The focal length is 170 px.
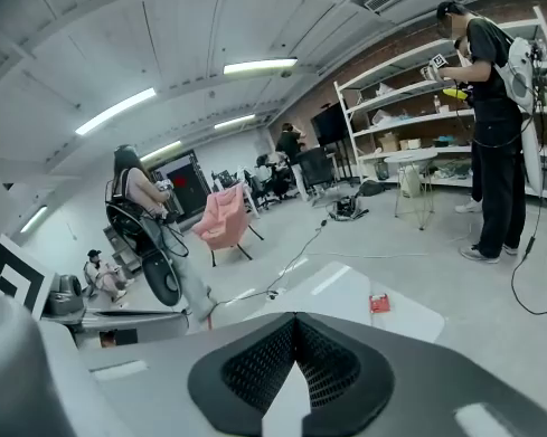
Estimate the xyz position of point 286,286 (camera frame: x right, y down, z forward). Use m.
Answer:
(0.102, 0.556, 1.312)

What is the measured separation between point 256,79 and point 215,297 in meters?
4.189

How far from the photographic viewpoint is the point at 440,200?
4.780 feet

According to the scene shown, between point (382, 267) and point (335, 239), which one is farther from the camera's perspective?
point (335, 239)

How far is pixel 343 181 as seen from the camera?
379.3 cm

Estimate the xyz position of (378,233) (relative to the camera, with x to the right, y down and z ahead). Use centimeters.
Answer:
(102.8, 13.5, 146.3)

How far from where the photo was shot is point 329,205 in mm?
2694

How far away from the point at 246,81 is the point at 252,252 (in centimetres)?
356.5

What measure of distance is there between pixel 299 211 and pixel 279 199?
5.087 feet

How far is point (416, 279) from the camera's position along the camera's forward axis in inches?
32.22

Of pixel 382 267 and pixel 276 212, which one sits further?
pixel 276 212

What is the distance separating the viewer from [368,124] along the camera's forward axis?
107.04 inches

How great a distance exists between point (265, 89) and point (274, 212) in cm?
326.4

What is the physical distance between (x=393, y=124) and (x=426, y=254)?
1883 millimetres

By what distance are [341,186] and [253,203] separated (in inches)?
76.65

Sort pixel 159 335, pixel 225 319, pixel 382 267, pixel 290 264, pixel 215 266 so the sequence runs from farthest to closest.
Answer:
pixel 215 266 > pixel 290 264 > pixel 225 319 > pixel 382 267 > pixel 159 335

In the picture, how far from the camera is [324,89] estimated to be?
332.3cm

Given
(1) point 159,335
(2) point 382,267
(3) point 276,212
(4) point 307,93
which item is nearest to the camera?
(1) point 159,335

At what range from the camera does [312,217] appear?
249.4 cm

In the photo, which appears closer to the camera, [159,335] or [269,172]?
[159,335]

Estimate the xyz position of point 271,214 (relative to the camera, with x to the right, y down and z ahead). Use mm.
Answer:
(-49, -93, 3529)

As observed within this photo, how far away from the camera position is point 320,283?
0.627m

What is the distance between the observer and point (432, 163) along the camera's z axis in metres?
1.914
